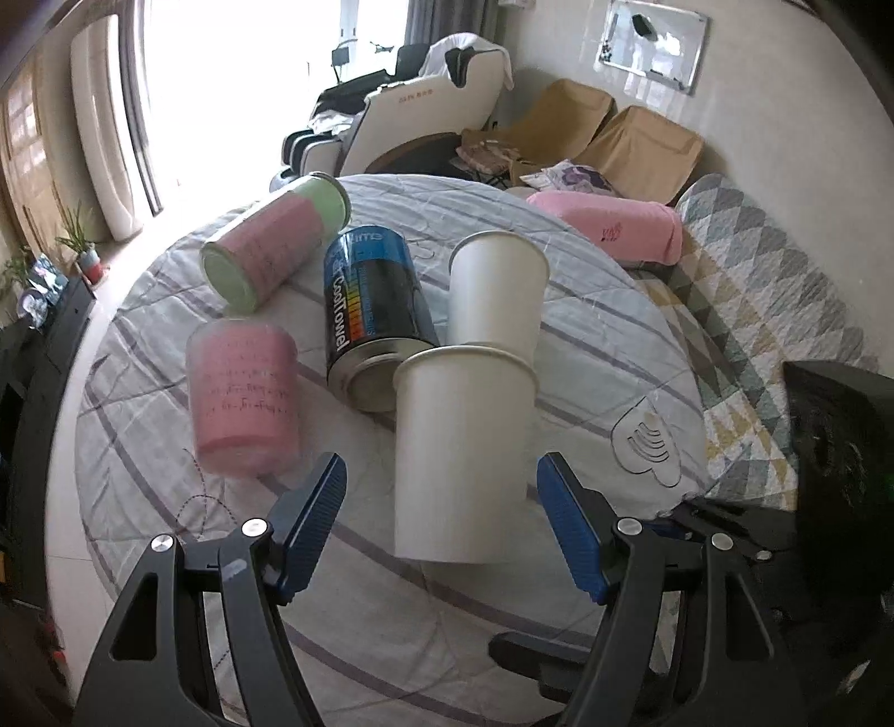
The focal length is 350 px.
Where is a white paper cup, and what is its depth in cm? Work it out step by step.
Location: (464, 400)
Edge pixels: (395, 454), (522, 454)
Apparent size = 522 - 395 = 127 px
Actual size: about 5.5 cm
Depth = focal length * actual size / apparent size = 350 * 5.5 / 127 = 15.2 cm
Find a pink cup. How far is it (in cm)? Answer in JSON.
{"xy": [240, 364], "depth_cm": 14.5}
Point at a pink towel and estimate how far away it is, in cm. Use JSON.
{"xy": [631, 231], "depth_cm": 81.8}
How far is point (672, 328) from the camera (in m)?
0.810
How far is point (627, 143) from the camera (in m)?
1.070
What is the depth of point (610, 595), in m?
0.057
